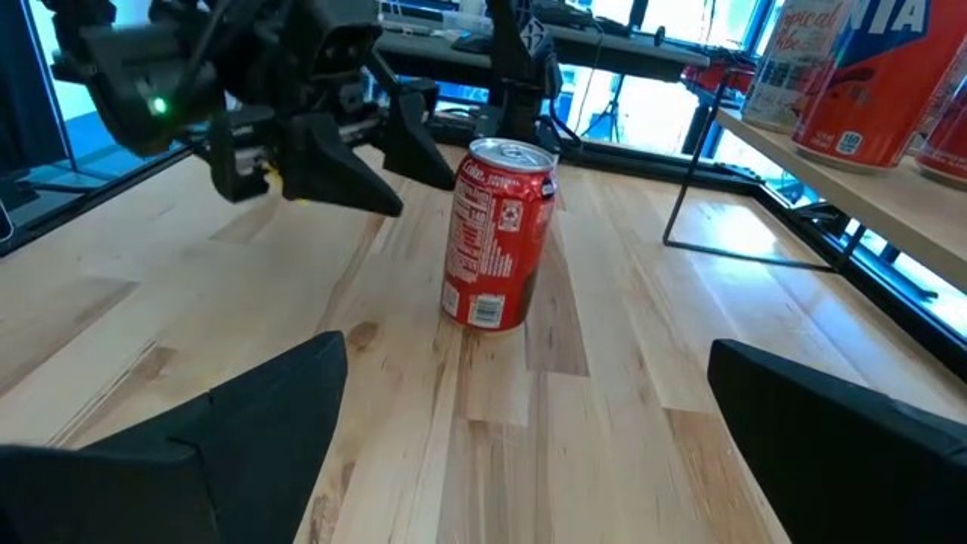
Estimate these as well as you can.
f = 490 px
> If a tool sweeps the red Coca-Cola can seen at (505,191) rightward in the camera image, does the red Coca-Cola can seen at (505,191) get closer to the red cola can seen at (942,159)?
Yes.
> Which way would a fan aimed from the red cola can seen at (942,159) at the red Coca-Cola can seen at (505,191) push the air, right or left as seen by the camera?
Left.
